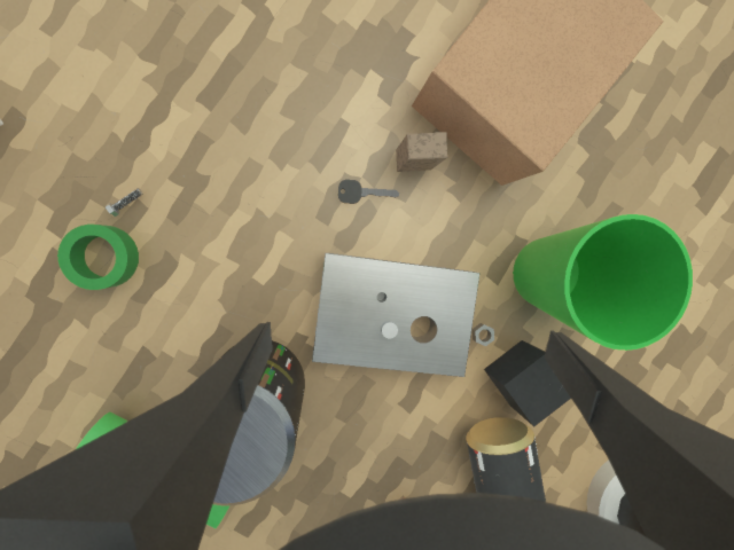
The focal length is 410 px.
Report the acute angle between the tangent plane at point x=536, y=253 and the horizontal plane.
82 deg.

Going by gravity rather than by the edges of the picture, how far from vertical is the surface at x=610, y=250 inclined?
8 deg.

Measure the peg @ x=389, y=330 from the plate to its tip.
0.6 cm.

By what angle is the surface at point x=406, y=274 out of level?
0 deg.

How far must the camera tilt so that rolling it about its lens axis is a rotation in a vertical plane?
83 deg.

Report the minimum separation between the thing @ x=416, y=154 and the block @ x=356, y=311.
7.3 cm.

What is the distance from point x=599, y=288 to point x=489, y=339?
9.5 cm.

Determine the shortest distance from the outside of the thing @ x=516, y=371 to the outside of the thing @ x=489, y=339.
1.9 cm.

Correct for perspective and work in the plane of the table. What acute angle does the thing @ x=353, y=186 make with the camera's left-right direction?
3 deg.

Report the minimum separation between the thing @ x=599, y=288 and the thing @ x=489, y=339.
3.7 cm.

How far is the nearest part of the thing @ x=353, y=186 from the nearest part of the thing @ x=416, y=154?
1.5 cm.

